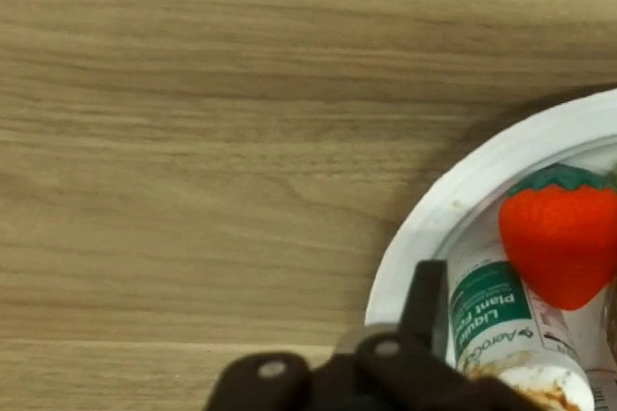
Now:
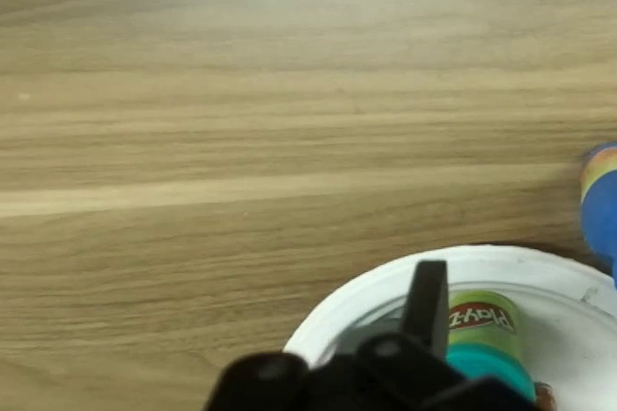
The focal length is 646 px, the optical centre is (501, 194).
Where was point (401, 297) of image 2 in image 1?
[611, 136]
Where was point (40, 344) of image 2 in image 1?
[21, 137]
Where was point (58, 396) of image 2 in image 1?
[40, 216]
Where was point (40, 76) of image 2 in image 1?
out of view
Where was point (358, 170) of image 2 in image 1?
out of view
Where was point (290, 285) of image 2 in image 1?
[441, 103]
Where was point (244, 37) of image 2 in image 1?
out of view
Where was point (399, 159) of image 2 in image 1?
out of view
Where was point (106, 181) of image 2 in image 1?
out of view
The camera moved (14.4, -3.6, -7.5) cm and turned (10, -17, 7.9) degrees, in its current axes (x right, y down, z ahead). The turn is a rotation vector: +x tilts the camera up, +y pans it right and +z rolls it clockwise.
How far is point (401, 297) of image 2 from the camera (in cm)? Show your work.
Same point in image 1: (611, 136)
Lens distortion: small
Without the rotation = (611, 136) rotated by (-10, 17, -7.9) degrees = (822, 219)
Parallax in x = 822 - 401 = 421 px
Pixels from centre = 822 - 501 = 321 px
Depth = (focal length × move right - pixels from centre × move ahead) / parallax = (646 × 14.4 - 321 × (-7.5)) / 421 = (9302.4 - (-2407.5)) / 421 = 11709.9 / 421 = 27.8 cm
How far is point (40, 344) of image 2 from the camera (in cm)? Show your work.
Same point in image 1: (21, 137)
Lens distortion: small
Without the rotation = (21, 137) rotated by (-10, 17, -7.9) degrees = (273, 296)
Parallax in x = 273 - 40 = 233 px
Pixels from centre = 273 - 501 = -228 px
Depth = (focal length × move right - pixels from centre × move ahead) / parallax = (646 × 14.4 - (-228) × (-7.5)) / 233 = (9302.4 - 1710) / 233 = 7592.4 / 233 = 32.6 cm
